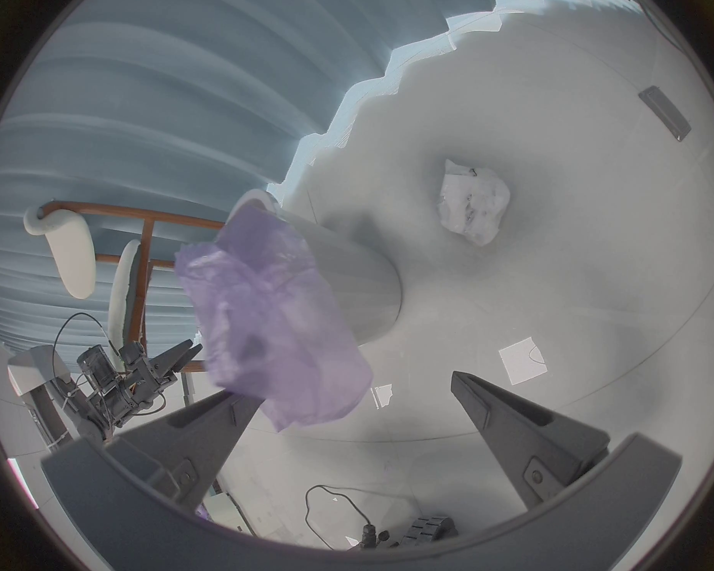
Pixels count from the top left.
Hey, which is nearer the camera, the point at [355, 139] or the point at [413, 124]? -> point at [413, 124]
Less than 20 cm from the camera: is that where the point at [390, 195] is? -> No
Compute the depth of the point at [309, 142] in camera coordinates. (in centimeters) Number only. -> 52.9
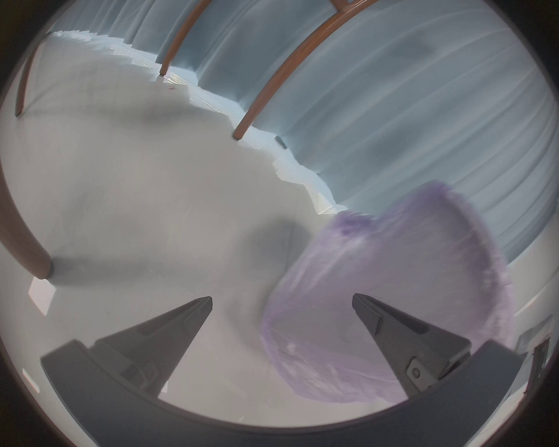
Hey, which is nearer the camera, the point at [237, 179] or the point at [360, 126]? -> point at [237, 179]
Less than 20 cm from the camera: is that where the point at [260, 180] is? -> No
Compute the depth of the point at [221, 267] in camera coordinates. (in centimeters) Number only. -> 17.7
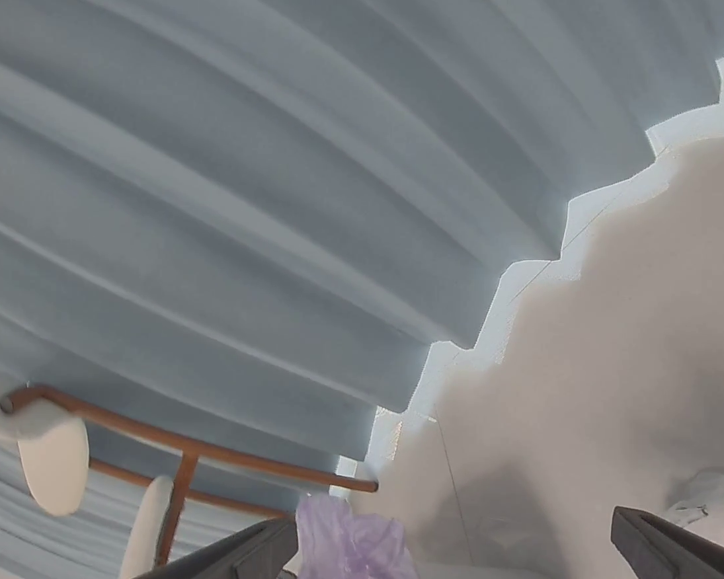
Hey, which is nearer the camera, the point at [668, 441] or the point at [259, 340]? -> point at [668, 441]
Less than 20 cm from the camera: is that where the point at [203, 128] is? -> No
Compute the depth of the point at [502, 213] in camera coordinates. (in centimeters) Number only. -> 47.5
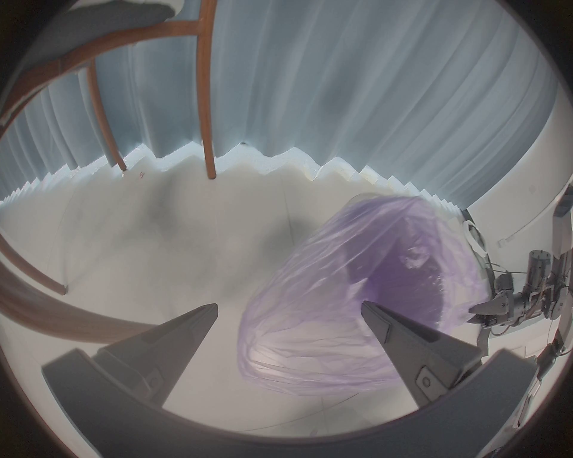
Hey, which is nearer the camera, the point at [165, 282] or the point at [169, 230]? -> point at [165, 282]
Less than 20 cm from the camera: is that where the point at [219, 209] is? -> No
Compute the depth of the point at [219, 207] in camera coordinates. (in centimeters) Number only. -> 39.3
